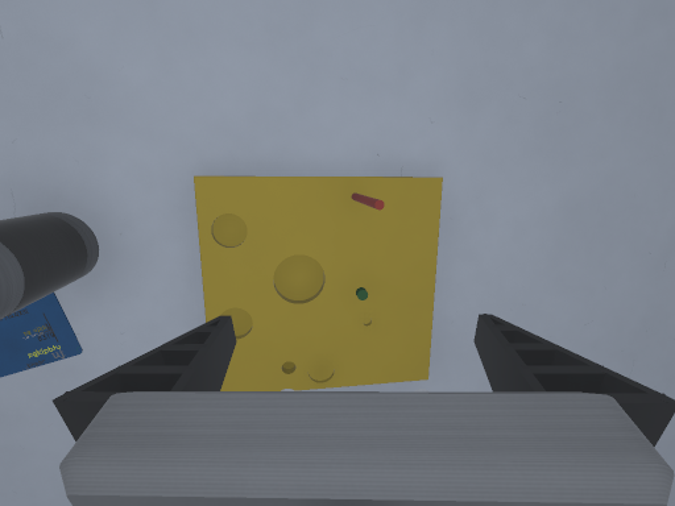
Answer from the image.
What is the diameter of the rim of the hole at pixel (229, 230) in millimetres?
24
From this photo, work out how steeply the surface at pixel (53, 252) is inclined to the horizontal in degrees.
90
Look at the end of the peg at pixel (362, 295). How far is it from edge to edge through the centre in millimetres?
8
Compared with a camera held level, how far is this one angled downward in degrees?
75
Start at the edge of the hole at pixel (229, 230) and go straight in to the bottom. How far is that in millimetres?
5
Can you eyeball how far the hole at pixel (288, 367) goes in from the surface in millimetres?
7
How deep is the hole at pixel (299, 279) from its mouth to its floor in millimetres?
7
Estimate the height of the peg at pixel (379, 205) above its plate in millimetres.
67
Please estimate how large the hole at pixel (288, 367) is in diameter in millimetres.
11
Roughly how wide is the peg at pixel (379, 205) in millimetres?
5
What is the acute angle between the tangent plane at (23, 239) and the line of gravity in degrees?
0
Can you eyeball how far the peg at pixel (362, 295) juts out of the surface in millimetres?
6
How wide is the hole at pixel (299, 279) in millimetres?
38
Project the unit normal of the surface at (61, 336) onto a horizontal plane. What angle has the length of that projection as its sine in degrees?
0
